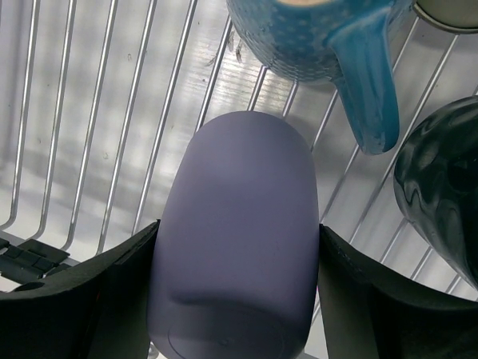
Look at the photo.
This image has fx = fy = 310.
Relative to the gripper, is the light-blue mug on the left? Answer: nope
Estimate the distance between the fingertips and the lavender tumbler. Answer: 0.048 m
How far must you still advance to be level with the light-blue mug? Answer: 0.013 m
